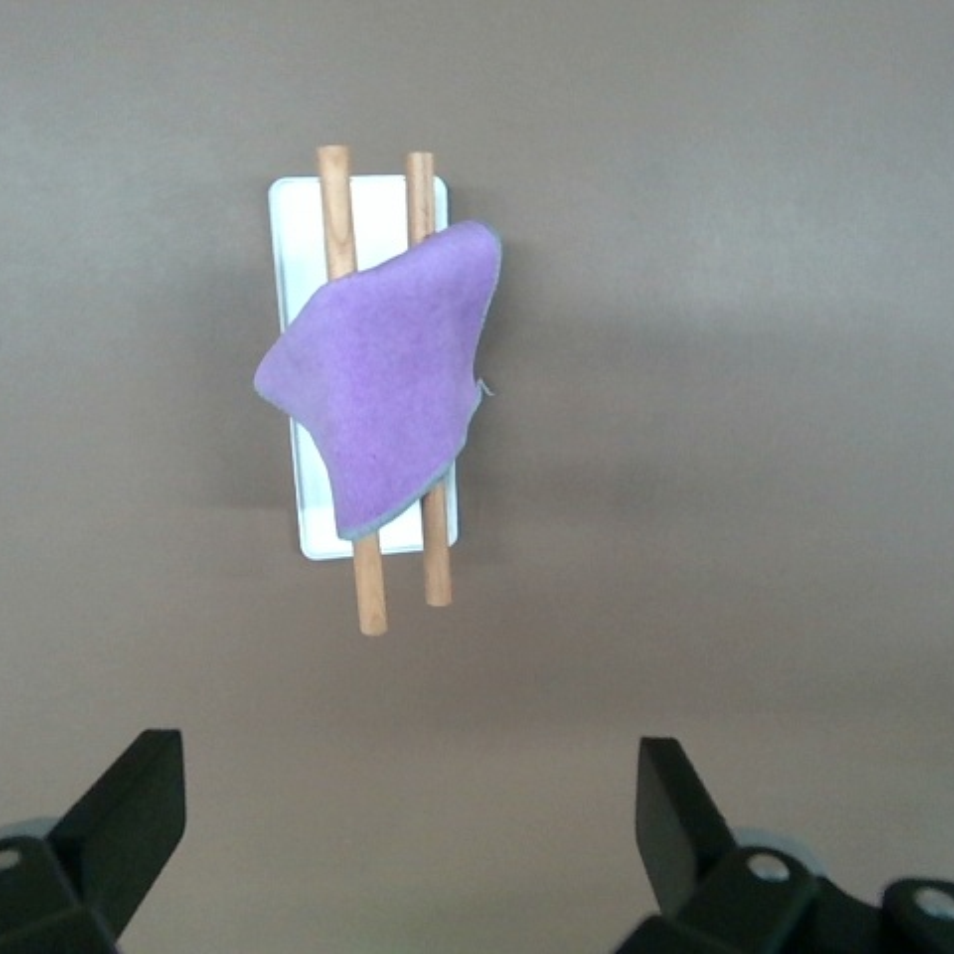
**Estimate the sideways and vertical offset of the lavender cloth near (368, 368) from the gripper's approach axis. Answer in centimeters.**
Move 3.4 cm to the left and 9.9 cm up.

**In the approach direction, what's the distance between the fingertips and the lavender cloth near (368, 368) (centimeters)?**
20.8 cm more.

